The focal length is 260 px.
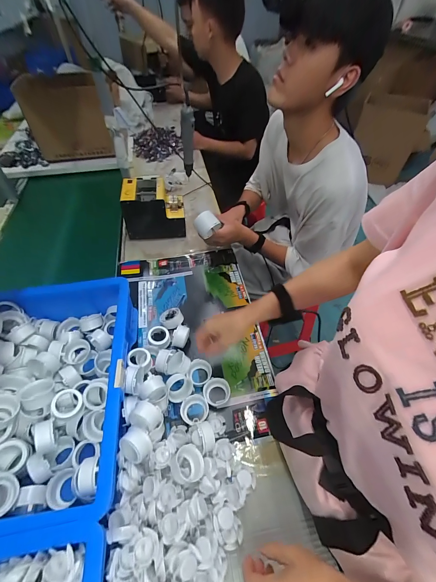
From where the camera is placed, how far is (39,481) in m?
0.422

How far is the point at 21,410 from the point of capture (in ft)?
1.404

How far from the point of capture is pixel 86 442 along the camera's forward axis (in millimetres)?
461

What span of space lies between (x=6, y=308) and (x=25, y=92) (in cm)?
83.1

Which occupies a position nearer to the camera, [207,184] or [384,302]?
[384,302]

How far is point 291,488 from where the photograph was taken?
1.462 feet

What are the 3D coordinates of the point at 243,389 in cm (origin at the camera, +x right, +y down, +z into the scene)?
(5.4, 20.8, 55.2)

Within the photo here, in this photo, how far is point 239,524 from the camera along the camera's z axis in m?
0.412

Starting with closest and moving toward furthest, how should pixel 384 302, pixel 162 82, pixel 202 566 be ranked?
1. pixel 384 302
2. pixel 202 566
3. pixel 162 82

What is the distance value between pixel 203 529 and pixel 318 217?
64.0 centimetres

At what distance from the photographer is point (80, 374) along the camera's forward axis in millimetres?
536

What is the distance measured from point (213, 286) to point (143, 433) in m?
0.396

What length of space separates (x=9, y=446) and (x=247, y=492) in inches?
15.55

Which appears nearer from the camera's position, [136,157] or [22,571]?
[22,571]

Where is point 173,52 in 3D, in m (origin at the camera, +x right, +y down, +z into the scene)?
(-0.235, -1.252, 1.371)

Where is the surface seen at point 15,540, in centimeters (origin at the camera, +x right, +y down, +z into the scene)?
(-24.8, 30.5, 31.9)

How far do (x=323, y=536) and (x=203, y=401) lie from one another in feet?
0.874

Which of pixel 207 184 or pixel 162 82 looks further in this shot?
pixel 162 82

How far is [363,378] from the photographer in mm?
206

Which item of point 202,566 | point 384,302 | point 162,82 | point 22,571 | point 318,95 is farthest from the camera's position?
point 162,82

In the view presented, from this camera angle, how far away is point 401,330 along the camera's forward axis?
7.27 inches

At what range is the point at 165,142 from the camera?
1195 mm

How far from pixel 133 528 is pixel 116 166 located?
118.0 centimetres
